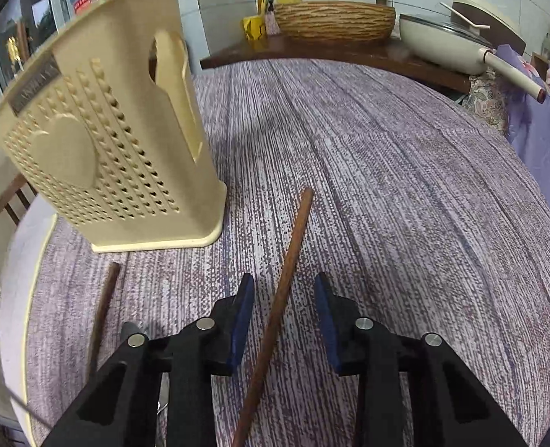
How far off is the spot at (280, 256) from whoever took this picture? 15 centimeters.
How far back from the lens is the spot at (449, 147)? 19 centimeters.
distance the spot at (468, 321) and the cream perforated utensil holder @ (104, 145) 22 centimeters.
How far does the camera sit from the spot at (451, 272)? 12 centimeters.
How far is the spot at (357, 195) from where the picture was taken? 17 centimeters.
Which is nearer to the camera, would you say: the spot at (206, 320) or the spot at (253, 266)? The spot at (206, 320).
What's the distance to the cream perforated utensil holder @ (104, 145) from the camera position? 9 centimeters.
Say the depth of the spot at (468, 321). 10 centimeters.
